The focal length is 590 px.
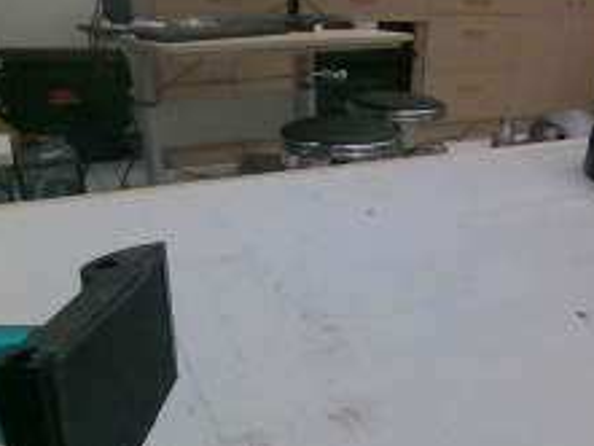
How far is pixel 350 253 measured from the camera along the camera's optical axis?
0.34 m

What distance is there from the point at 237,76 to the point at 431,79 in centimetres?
85.9

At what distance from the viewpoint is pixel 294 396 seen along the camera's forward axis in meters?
0.21

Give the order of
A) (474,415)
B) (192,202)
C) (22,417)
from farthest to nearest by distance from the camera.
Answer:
(192,202) → (474,415) → (22,417)

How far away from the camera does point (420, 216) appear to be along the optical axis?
398 mm

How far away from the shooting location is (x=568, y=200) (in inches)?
17.05

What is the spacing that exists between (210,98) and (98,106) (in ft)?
1.66

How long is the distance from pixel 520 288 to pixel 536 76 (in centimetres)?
268.9

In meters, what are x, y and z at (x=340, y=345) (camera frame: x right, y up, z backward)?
(0.019, -0.052, -0.245)

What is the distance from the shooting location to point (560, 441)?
187 mm

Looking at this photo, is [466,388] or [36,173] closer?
[466,388]

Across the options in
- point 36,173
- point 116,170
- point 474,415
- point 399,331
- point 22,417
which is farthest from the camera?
point 116,170

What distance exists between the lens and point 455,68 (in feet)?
8.27

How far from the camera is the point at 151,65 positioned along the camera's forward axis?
1534 mm

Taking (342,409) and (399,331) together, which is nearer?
(342,409)

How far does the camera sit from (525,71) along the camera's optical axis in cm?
265.6

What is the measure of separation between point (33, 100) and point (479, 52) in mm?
1851

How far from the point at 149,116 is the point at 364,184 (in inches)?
49.45

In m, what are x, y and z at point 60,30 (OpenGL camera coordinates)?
(-1.083, 0.883, -2.810)

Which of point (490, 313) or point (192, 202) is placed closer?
point (490, 313)

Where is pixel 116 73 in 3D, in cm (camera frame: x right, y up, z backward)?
(-68.3, 56.8, -231.3)

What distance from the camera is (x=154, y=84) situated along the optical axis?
156.3cm

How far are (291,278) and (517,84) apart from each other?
2.65 meters
